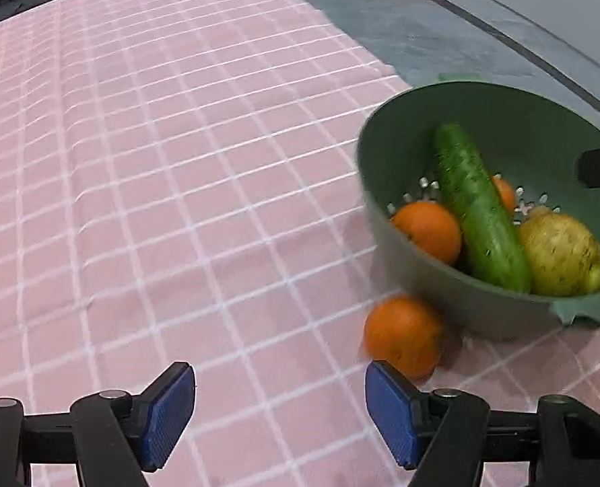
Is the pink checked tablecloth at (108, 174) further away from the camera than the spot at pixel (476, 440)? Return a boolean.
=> True
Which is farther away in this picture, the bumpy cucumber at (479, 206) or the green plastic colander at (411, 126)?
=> The green plastic colander.
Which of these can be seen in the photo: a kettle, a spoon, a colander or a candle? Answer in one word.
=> Colander
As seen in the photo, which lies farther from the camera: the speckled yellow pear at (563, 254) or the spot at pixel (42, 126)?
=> The spot at pixel (42, 126).
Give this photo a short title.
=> Gripper over a table with produce
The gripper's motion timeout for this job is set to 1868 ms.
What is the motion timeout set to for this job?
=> 1868 ms
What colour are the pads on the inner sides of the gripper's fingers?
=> The pads are blue.
